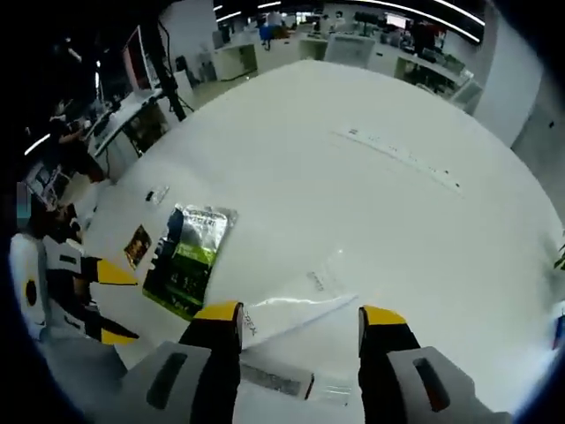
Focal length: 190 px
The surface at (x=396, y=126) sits 13.2 in from the camera.
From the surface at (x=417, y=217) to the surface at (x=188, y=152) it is 17.5 in.
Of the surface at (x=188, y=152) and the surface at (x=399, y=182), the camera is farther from the surface at (x=188, y=152).
